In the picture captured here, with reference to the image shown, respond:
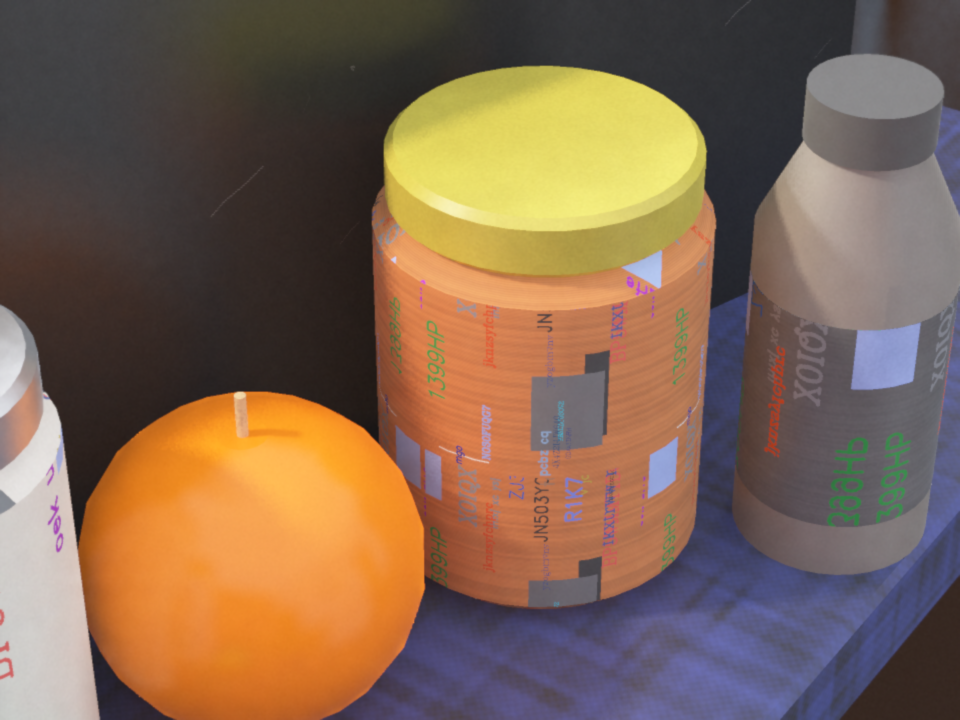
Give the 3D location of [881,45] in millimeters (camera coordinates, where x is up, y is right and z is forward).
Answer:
(289, 369, 2122)

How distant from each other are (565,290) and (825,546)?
4.23 inches

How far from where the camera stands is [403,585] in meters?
0.493

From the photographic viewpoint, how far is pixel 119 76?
0.491 meters

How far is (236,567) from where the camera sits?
0.472 meters

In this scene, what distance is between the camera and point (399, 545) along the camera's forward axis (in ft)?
1.613

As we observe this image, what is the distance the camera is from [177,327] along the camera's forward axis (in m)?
0.534

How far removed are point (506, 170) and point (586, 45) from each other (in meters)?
0.083

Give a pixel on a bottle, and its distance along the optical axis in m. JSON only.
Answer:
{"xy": [849, 325], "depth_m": 0.518}

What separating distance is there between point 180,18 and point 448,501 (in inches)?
4.95

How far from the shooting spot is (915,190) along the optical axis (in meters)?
0.510

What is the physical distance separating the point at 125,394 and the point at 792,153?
0.212 m

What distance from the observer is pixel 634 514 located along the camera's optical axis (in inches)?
21.01

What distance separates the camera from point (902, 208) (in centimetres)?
51.0

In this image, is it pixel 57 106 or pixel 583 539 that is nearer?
pixel 57 106

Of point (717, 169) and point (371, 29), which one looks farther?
point (717, 169)

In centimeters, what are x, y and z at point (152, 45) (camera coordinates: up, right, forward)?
(6.7, -7.0, 49.2)
